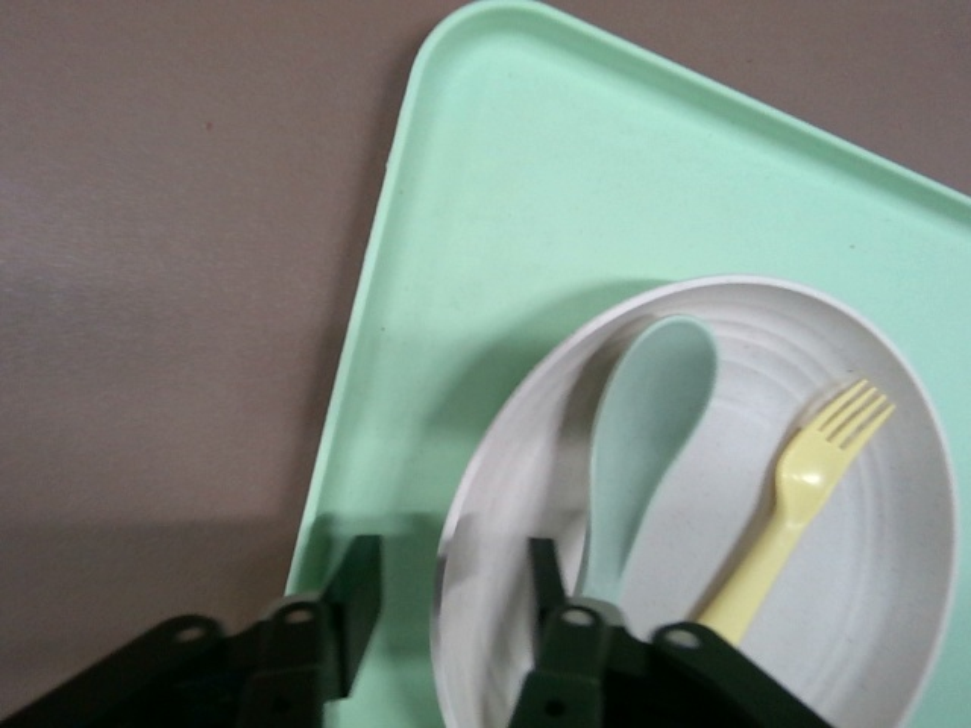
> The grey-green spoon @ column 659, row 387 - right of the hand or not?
yep
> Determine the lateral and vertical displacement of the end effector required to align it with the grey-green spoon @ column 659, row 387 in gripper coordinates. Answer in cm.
It's 6.3 cm to the right and 5.5 cm up.
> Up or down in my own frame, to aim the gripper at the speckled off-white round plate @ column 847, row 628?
It's down in the gripper's frame.
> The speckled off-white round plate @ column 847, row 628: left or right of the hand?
Right, as far as I can tell.
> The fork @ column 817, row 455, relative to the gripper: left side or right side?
Going by the photo, right.
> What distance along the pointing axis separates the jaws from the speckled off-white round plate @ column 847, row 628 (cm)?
Close to 5.5 cm.
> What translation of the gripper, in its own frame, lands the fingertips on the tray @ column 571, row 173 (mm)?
The hand-frame displacement from the fingertips to the tray @ column 571, row 173 is 36 mm to the right, 123 mm up and 37 mm forward.
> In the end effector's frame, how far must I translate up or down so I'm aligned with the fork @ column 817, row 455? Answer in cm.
For the arm to point straight at the fork @ column 817, row 455, its up/down shift in the gripper's frame is 2.7 cm up.
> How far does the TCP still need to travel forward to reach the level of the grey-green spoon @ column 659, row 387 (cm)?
Roughly 2.5 cm ahead of the tips.
